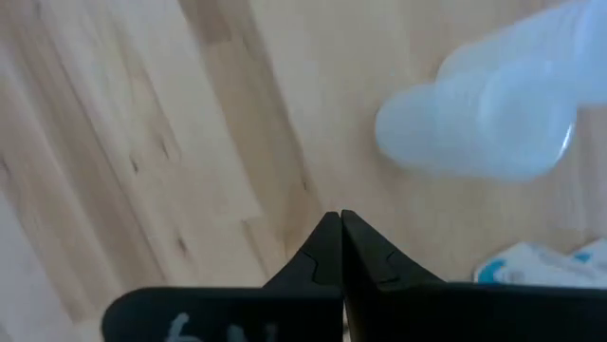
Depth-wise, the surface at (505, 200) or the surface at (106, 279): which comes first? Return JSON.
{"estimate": "surface at (106, 279)"}

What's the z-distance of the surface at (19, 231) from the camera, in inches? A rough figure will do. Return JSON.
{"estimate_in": 9}

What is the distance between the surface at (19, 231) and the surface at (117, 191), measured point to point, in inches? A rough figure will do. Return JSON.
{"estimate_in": 3}

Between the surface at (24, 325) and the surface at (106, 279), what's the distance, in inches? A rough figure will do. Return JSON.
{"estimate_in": 3}

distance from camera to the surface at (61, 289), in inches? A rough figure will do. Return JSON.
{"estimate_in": 10}

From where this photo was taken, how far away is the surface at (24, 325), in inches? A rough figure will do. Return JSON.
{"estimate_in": 10}

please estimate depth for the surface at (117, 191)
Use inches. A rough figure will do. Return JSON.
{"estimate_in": 10}

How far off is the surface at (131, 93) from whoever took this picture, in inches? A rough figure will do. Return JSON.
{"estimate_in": 10}

